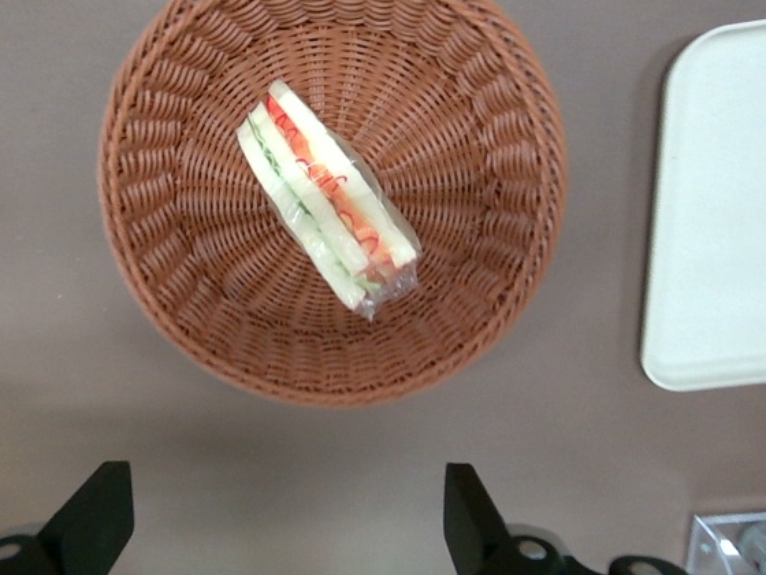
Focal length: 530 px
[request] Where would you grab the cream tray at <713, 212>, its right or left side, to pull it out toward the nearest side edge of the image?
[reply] Right.
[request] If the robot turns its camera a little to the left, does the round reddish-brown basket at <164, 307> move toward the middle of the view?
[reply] Yes.
